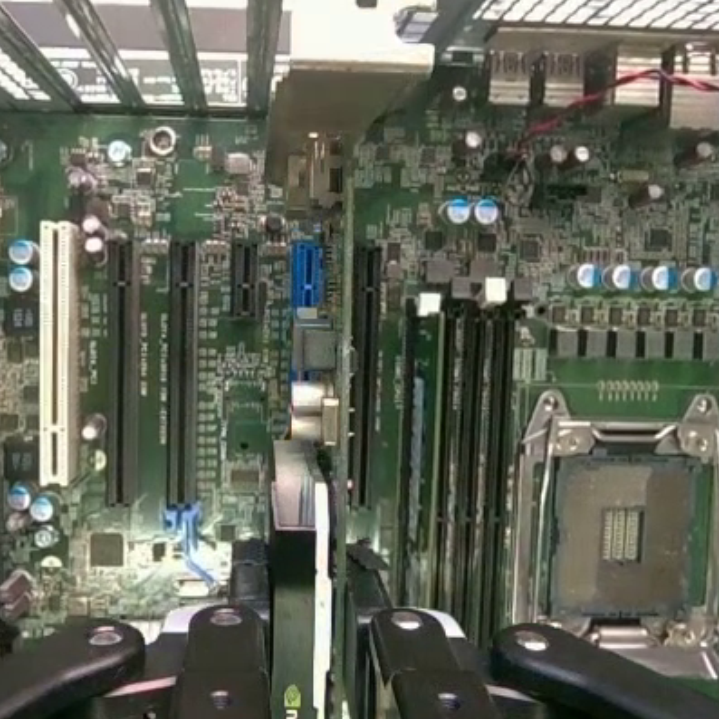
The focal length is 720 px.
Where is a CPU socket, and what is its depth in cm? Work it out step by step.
Position in the image: (623, 527)
Opposite edges: (624, 622), (629, 421)
Span in the image = sqrt((629 - 624)**2 + (622 - 421)**2) = 201 px
True span ~ 7.3 cm
Depth = focal length * true span / span in the image = 720 * 7.3 / 201 = 26.1 cm
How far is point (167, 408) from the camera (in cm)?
24.5
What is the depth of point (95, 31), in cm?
16.8
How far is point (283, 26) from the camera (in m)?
0.17
